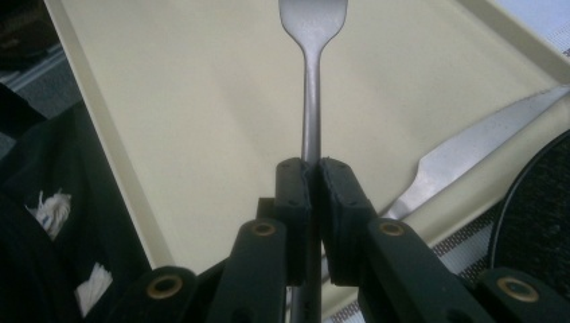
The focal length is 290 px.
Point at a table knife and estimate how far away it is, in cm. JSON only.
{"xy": [471, 147], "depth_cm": 17.3}
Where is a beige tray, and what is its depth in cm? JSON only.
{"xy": [187, 101], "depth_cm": 21.9}
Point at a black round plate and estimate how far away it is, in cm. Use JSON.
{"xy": [537, 207], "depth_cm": 14.0}
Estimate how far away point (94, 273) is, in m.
0.26
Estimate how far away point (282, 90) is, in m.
0.21
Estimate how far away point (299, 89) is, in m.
0.21
